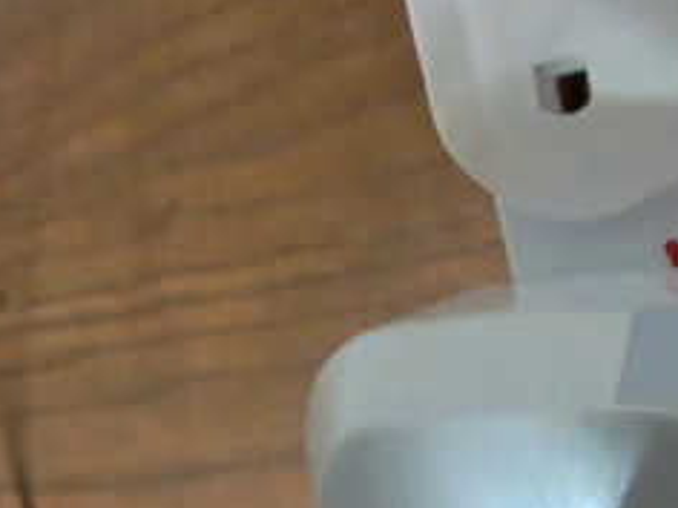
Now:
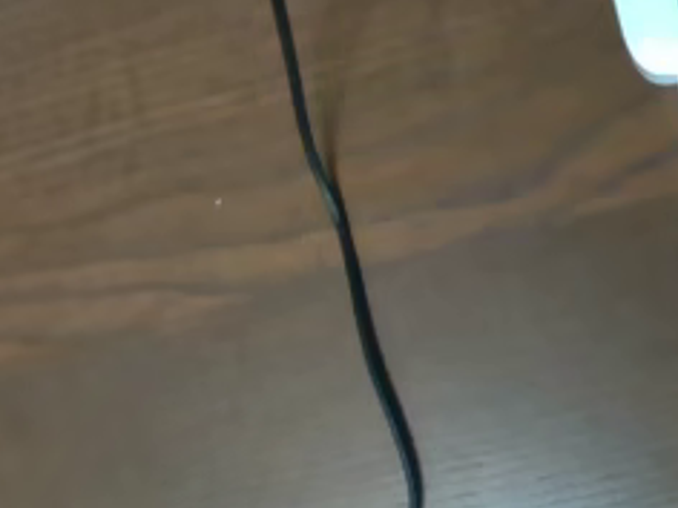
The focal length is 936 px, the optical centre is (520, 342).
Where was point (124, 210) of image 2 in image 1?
out of view
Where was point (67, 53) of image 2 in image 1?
out of view
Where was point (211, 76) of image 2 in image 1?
out of view
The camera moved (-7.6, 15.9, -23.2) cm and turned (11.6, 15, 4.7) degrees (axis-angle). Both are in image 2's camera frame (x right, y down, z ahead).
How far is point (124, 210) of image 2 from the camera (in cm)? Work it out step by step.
Match in image 1: out of view, so can't triangulate
Depth ≈ 41.1 cm
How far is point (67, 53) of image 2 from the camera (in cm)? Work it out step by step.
Match in image 1: out of view, so can't triangulate
Depth ≈ 40.8 cm
